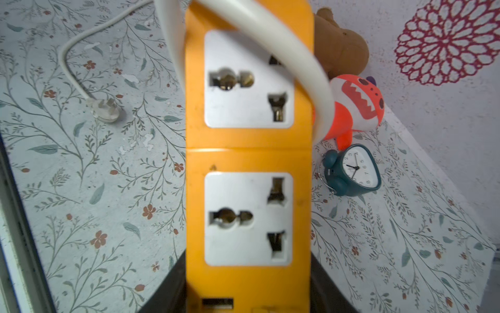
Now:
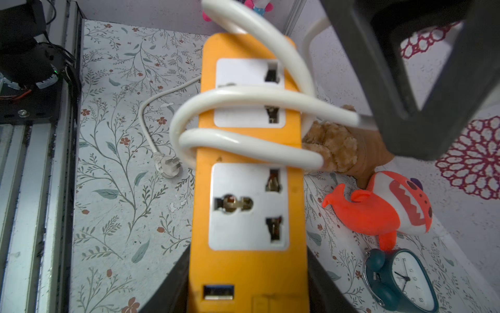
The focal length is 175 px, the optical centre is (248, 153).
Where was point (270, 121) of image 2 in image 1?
moved
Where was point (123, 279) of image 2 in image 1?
[85, 219]
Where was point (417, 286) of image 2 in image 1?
[366, 172]
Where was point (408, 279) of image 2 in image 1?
[357, 168]
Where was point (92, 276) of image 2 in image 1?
[52, 222]
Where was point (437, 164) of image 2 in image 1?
[397, 61]
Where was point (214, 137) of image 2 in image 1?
moved
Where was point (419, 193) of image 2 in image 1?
[370, 88]
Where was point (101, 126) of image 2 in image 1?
[15, 82]
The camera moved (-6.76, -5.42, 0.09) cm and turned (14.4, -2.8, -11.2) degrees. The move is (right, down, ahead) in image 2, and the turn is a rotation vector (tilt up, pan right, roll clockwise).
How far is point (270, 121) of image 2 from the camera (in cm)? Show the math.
Match in image 1: it moved, so can't triangulate
Estimated depth ≈ 8.2 cm
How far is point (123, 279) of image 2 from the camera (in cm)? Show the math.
Match in image 1: (85, 219)
Lens distortion: small, but non-square pixels can throw off triangulation
Estimated depth ≈ 22.6 cm
